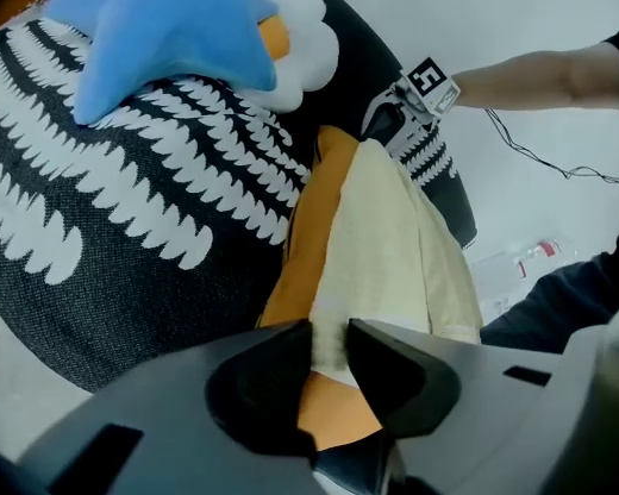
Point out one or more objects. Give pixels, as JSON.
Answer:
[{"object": "shorts", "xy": [388, 245]}]

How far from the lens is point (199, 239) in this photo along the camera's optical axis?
0.151 meters

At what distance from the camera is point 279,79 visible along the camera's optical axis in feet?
0.840

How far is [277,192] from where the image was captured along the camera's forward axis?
0.237 metres

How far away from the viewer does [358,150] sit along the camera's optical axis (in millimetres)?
227

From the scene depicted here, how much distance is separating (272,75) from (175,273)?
0.277 m

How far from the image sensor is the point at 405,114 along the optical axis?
25.4 centimetres

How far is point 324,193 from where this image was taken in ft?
0.581

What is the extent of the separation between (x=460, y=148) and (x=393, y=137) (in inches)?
15.95

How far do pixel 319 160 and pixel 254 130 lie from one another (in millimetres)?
112

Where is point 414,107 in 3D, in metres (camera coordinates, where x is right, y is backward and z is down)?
(0.184, -0.233, -0.249)

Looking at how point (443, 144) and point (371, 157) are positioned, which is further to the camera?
point (443, 144)

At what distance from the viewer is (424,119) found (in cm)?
23.6

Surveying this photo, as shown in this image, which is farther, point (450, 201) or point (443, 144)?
point (450, 201)

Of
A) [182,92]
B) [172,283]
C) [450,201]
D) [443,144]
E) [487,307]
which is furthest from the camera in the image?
[487,307]

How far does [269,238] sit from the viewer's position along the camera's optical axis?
20.8 centimetres

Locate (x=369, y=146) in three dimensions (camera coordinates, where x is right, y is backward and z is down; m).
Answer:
(0.089, -0.238, -0.152)

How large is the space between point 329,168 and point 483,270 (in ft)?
4.212
